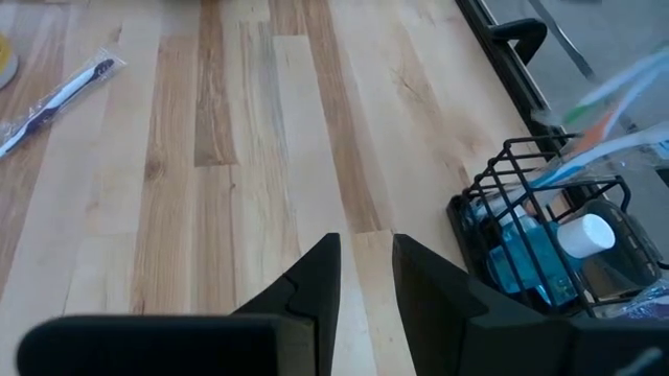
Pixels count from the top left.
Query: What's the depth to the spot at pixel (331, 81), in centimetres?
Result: 38.7 cm.
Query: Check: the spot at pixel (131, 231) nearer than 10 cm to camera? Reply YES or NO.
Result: NO.
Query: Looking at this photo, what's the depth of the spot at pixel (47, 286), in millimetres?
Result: 252 mm.
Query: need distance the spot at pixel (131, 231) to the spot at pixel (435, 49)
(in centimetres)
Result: 39.8 cm.
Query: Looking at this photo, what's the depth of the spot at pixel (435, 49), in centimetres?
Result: 43.4 cm.
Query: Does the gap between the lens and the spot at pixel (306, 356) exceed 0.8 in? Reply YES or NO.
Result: YES.
